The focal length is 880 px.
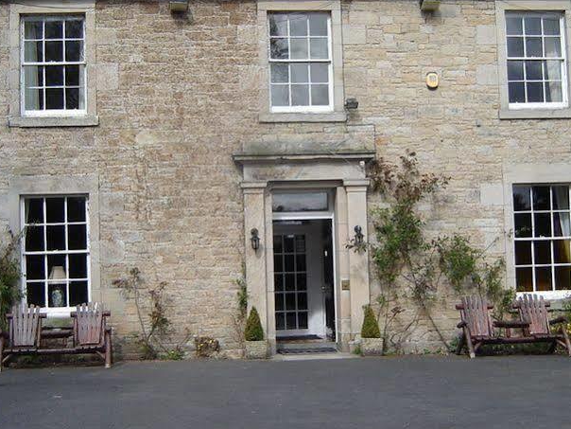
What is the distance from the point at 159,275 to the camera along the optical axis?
12733 mm

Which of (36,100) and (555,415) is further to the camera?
(36,100)

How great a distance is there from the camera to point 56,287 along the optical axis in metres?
12.9

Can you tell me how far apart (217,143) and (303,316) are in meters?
3.55

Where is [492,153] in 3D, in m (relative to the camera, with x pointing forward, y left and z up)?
(13.22, -3.11, 0.91)

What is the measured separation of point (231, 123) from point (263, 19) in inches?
64.8

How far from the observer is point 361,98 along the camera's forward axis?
43.0ft

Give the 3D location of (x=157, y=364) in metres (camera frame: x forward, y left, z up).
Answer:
(12.14, 1.76, -2.05)

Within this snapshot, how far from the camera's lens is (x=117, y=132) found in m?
12.9

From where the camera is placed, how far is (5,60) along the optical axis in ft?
42.4

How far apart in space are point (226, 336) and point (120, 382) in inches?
95.8

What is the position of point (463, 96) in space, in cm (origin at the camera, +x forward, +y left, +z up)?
(1326, -269, 178)

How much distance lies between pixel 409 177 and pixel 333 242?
1576mm

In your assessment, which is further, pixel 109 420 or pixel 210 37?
pixel 210 37

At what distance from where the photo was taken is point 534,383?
10000mm

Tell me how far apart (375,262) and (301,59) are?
3239 millimetres

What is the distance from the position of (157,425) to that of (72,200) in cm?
591

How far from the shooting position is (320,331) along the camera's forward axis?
14605 millimetres

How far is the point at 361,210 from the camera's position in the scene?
1293cm

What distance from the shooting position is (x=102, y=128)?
12.9m
